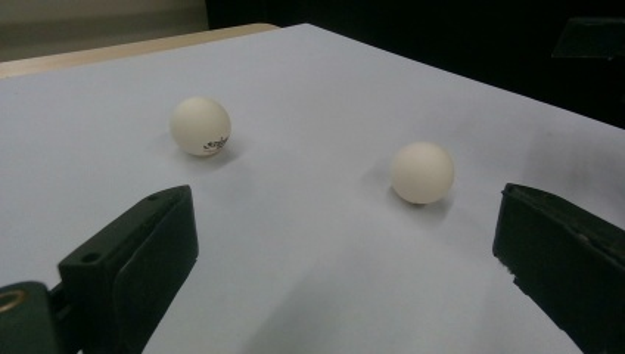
(1) What distance separates the white ball at (x=201, y=120) from the camera, in cm?
Solution: It's roughly 20.5 centimetres from the lens.
(2) is the white ball at (x=201, y=120) thinner than 1.7 centimetres across
Solution: no
